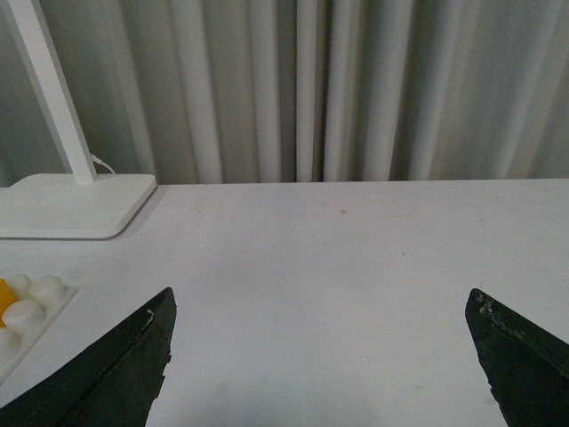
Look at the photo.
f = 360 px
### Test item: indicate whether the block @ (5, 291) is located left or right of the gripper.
Left

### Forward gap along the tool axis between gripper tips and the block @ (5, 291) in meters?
Roughly 0.166 m

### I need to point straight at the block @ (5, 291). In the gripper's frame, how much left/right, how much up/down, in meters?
Left 0.263 m; down 0.148 m

